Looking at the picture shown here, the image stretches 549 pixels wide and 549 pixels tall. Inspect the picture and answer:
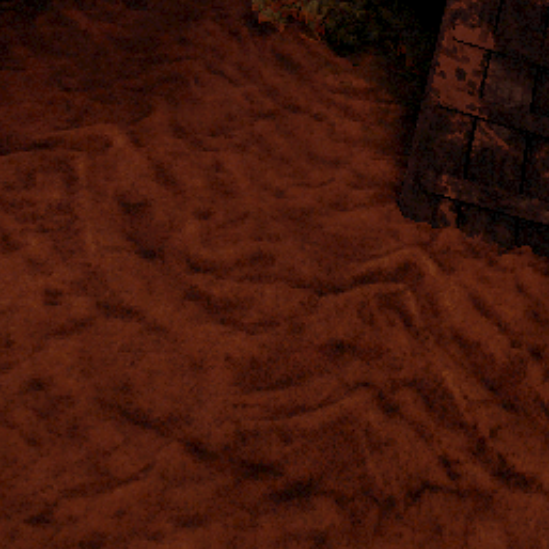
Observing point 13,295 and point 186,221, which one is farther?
point 186,221

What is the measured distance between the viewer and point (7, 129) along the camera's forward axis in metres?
3.02

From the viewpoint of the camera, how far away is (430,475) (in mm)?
2234

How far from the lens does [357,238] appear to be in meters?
2.88

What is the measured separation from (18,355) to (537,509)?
164cm

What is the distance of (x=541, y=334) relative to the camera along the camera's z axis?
264 centimetres

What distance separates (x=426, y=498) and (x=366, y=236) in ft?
3.55

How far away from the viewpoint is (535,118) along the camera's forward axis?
3.14 meters

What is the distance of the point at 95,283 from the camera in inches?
102

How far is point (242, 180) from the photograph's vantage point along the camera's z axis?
117 inches

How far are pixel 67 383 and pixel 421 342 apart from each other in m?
1.15

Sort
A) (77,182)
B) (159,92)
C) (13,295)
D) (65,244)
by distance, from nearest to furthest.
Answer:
(13,295) < (65,244) < (77,182) < (159,92)

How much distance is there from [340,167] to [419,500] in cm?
151

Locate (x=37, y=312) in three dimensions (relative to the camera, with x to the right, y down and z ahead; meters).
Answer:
(-0.71, 0.09, 2.46)

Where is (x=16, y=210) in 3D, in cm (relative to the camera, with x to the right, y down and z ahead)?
(-90, -26, 274)

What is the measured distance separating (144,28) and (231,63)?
1.65 ft

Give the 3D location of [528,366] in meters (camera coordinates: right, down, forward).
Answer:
(0.95, 0.34, 2.54)

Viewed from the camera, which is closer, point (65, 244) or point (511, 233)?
point (65, 244)

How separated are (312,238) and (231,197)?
0.38 metres

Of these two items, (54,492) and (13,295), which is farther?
(13,295)

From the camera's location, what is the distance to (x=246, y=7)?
13.0 ft

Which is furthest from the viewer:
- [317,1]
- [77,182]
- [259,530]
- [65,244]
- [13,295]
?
[317,1]

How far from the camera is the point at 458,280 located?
2759 millimetres
